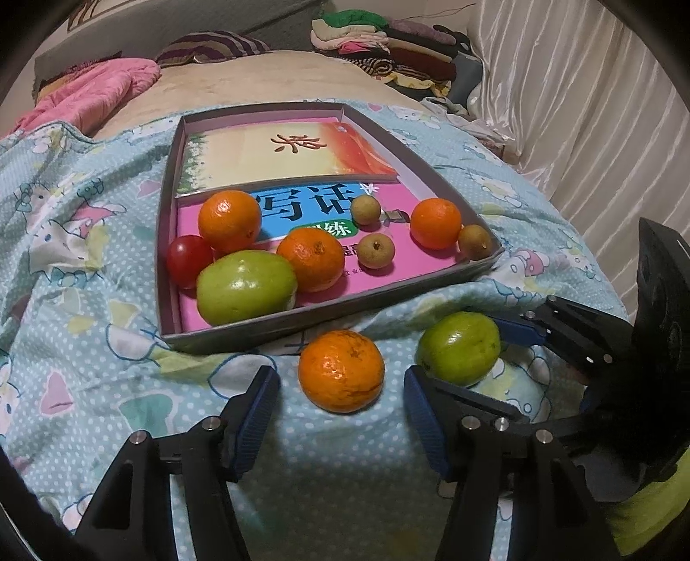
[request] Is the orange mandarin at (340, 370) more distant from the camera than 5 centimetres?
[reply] yes
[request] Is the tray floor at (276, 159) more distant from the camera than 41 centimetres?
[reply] no
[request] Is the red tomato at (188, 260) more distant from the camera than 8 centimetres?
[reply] yes
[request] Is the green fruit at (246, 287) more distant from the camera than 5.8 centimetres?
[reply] yes
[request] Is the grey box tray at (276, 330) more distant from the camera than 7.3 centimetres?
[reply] yes
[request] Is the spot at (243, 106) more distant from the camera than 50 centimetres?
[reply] no
